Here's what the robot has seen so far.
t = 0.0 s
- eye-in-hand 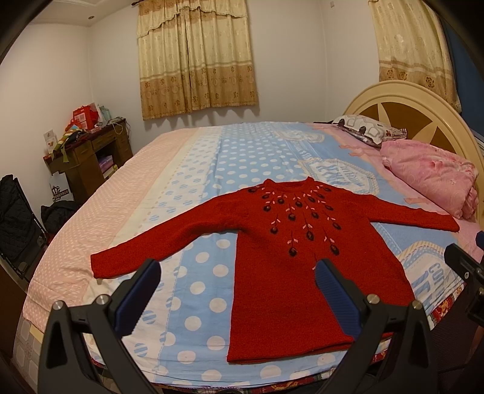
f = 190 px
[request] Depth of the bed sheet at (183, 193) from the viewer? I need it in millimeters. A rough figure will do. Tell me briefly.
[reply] About 612 millimeters from the camera.
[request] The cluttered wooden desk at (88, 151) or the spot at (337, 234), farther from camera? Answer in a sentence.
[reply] The cluttered wooden desk at (88, 151) is further.
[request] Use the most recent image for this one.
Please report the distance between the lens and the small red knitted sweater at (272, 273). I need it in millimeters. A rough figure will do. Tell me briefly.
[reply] Close to 335 millimeters.
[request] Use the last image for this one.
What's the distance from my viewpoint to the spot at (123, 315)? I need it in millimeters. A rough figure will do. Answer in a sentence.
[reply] Its depth is about 62 millimeters.
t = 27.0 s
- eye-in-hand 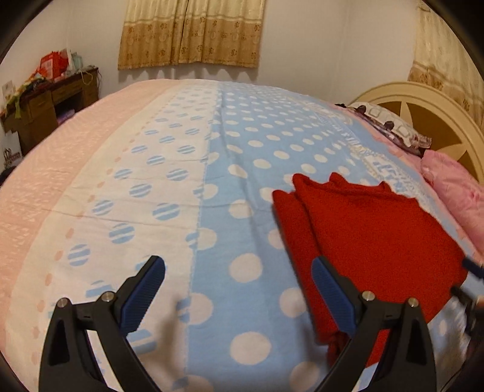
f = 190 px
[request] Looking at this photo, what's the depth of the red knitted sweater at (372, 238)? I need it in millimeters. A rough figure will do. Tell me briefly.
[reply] Close to 197 millimeters.
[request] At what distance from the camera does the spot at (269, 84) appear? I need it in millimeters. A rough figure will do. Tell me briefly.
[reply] Somewhere near 1727 millimeters.
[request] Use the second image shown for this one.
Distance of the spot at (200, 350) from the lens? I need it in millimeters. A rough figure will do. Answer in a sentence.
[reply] The depth is 106 millimeters.
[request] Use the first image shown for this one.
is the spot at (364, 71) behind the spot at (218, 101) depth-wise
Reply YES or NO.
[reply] NO
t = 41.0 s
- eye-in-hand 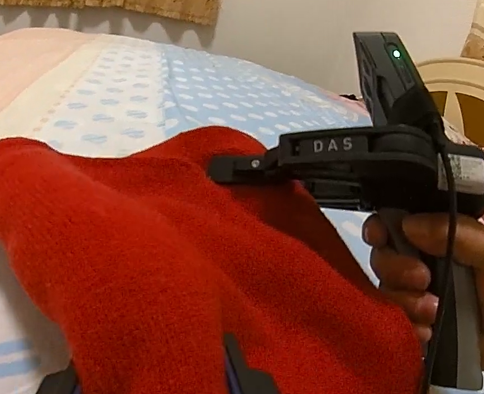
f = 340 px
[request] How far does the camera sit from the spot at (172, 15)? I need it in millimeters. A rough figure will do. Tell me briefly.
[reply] Maybe 1933 millimeters.
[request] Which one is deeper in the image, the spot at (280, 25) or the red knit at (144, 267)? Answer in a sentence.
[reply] It's the spot at (280, 25).
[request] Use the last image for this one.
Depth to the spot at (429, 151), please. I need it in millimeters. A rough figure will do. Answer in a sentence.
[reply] The depth is 151 millimeters.
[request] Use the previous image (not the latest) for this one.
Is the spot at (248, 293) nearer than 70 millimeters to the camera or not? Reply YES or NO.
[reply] NO
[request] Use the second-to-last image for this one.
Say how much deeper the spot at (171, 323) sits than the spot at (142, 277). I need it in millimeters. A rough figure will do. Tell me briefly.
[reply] Roughly 37 millimeters farther from the camera.
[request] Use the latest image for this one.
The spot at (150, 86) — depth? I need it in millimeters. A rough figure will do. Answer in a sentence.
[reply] It's roughly 603 millimeters from the lens.
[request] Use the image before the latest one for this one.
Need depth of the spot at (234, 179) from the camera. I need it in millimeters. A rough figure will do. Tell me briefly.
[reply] Roughly 249 millimeters from the viewpoint.
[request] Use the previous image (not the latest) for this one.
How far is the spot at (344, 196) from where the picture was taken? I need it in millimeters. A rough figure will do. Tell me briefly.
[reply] Around 252 millimeters.
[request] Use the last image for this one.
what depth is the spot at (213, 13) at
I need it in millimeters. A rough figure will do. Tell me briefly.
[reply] 1992 millimeters.
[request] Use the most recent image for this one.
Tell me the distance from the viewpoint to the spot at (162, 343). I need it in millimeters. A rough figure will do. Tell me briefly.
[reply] 88 millimeters or so.
